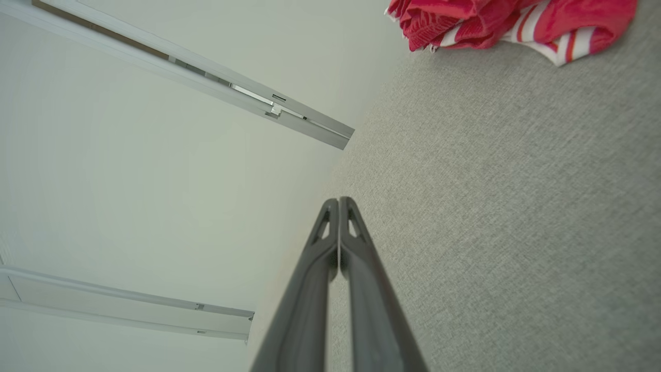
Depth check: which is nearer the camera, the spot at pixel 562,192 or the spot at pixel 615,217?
spot at pixel 615,217
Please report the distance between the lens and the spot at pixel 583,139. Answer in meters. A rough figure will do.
0.12
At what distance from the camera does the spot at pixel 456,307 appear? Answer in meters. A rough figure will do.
0.16
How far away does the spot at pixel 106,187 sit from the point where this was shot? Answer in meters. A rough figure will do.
0.78
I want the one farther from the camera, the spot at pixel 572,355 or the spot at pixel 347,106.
spot at pixel 347,106
